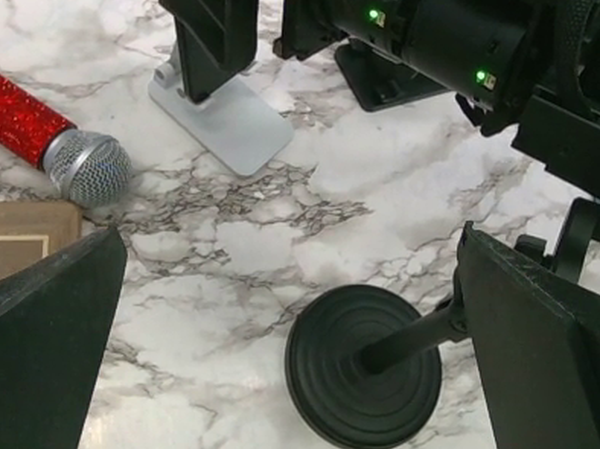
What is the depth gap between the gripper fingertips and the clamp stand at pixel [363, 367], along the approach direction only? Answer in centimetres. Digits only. 7.4
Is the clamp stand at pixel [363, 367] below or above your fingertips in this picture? below
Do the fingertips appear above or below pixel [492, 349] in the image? above
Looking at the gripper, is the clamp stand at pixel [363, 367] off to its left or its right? right
